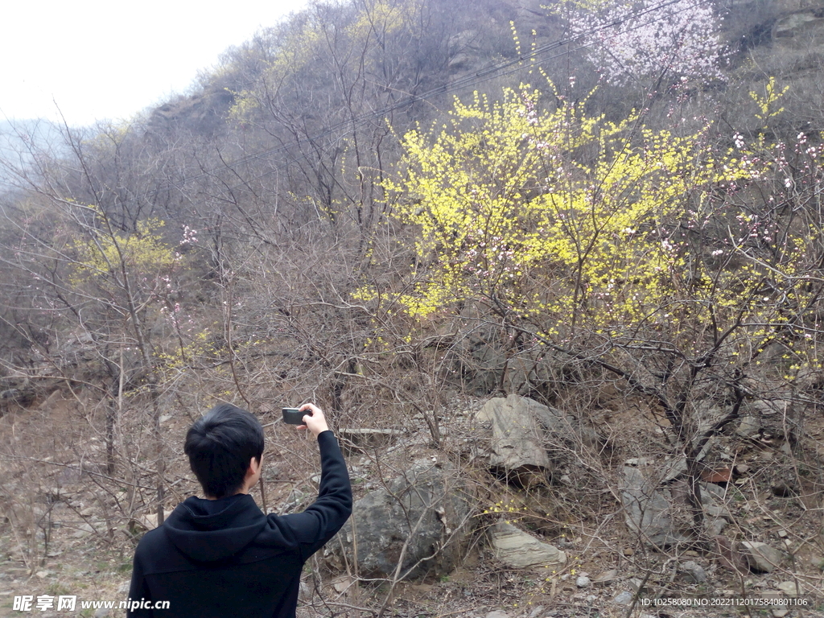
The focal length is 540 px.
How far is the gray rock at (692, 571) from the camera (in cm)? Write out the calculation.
Opposite edges: (679, 574), (706, 574)
Actual span ≈ 22.4 cm
Span in the image = 706 - 679 = 27 px
Depth = focal length × actual span / span in the image = 540 × 22.4 / 27 = 448.0 cm
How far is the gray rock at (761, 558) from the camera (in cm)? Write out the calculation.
Opposite edges: (744, 554), (782, 554)
Actual span ≈ 30.6 cm
Span in the image = 782 - 744 = 38 px
Depth = focal length × actual span / span in the image = 540 × 30.6 / 38 = 434.8 cm
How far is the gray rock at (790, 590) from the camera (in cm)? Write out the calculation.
Opposite edges: (776, 587), (800, 587)
Actual span ≈ 17.2 cm
Span in the image = 800 - 776 = 24 px
Depth = focal length × actual span / span in the image = 540 × 17.2 / 24 = 387.0 cm
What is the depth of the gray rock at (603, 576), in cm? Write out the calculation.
Opposite edges: (593, 580), (616, 574)
Actual span ≈ 21.1 cm
Span in the image = √((616 - 593)² + (580 - 574)²) = 24 px
Depth = focal length × actual span / span in the image = 540 × 21.1 / 24 = 474.8 cm
